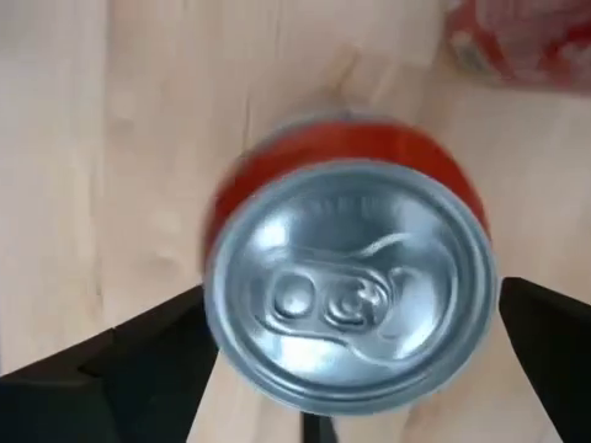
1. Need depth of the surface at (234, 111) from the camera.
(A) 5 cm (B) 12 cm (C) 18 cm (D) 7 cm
(C) 18 cm
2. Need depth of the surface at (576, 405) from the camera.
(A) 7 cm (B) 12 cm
(A) 7 cm
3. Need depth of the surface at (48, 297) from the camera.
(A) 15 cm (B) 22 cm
(B) 22 cm
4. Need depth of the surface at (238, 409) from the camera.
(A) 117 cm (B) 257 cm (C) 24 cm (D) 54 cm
(C) 24 cm
